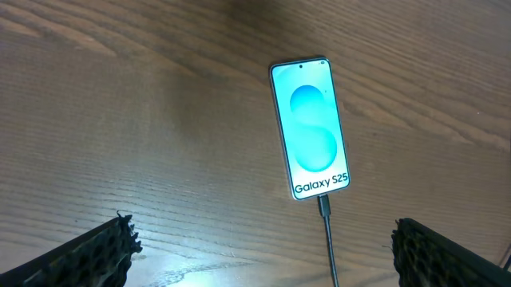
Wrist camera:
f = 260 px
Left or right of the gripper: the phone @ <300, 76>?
right
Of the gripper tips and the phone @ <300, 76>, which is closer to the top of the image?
the phone @ <300, 76>
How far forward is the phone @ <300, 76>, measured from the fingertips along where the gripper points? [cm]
20.6
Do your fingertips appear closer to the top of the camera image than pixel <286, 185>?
no
